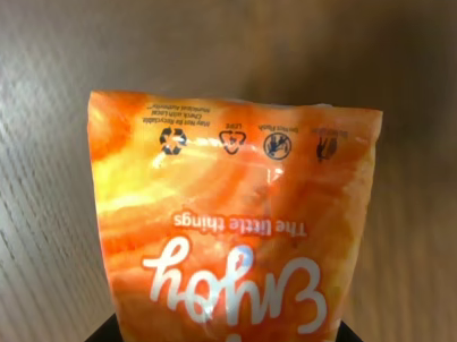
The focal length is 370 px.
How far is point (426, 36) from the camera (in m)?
0.178
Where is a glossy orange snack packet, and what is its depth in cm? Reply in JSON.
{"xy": [233, 180], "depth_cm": 6.1}
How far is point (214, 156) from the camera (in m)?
0.061
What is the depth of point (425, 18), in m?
0.175
